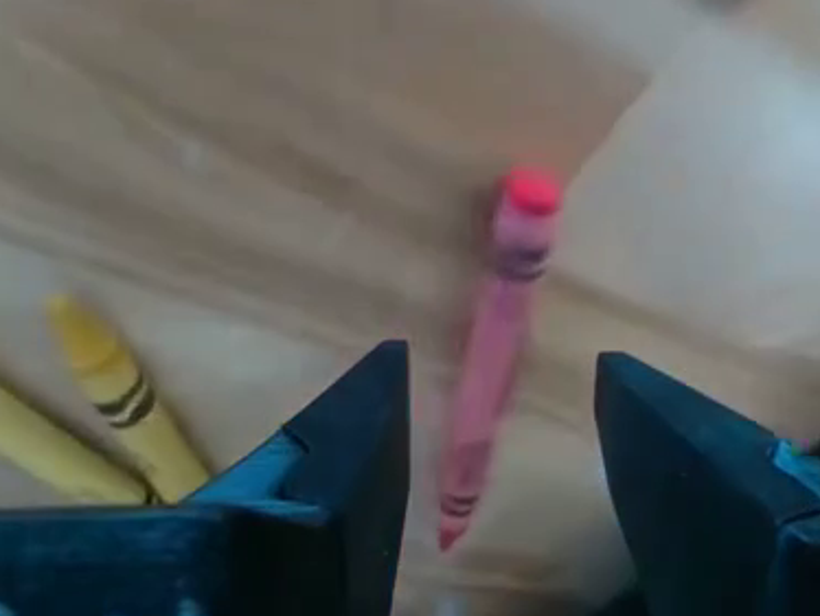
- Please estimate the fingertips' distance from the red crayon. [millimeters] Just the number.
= 11
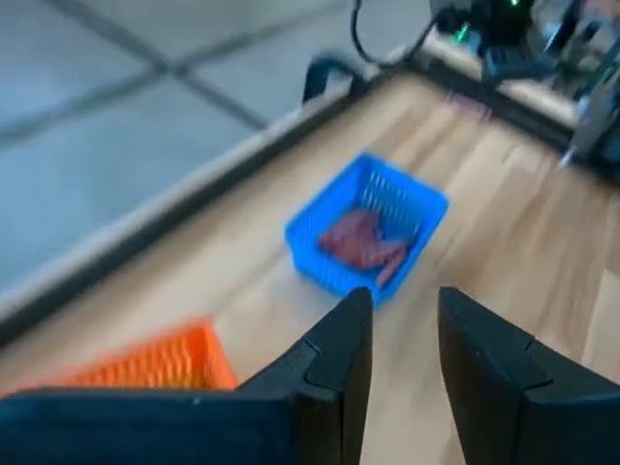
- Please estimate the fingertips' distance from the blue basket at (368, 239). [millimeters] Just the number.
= 348
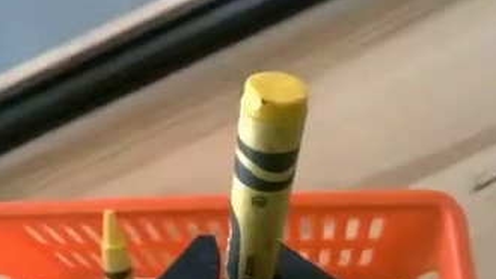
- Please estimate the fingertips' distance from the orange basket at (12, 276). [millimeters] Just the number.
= 98
